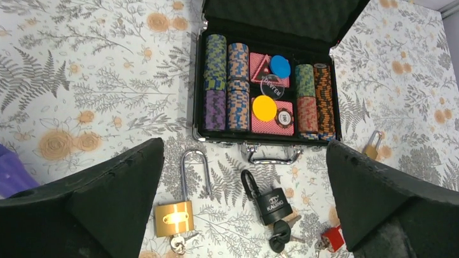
the padlock near (174,219) offset from gripper (L/R): Left 107 millimetres
the floral table cloth near (84,60) distance (gripper tips): 402 millimetres
the black case near (287,0) depth along approach from the jaw tips: 390 millimetres
the black case near (287,0) horizontal side vs hand: Right
